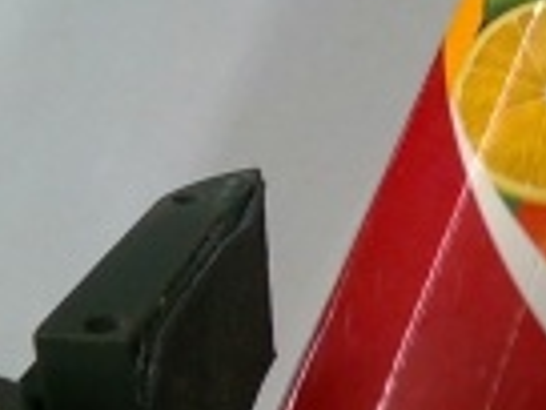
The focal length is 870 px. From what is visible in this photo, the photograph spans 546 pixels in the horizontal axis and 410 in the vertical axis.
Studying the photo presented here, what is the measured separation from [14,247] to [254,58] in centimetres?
7.3

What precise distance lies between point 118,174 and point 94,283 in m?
0.143

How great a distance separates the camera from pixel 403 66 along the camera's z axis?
0.224 meters

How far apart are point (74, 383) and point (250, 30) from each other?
0.555 feet

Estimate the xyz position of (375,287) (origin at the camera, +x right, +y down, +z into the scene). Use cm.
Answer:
(1.4, 1.1, 11.3)

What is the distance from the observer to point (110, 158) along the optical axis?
0.738ft

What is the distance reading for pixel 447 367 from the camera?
0.107 metres

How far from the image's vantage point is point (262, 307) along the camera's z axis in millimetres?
101

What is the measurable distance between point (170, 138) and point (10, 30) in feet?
0.168

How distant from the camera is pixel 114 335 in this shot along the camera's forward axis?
0.074 m

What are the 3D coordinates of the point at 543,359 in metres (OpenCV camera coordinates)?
(0.034, 0.020, 0.105)

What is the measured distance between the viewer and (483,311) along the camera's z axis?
0.109 metres

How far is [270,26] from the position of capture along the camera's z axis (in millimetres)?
232

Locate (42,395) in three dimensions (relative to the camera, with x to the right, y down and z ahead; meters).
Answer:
(-0.019, 0.016, 0.079)

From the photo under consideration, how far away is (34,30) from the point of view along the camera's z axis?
23.9 centimetres

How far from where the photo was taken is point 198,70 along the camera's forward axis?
0.756 ft
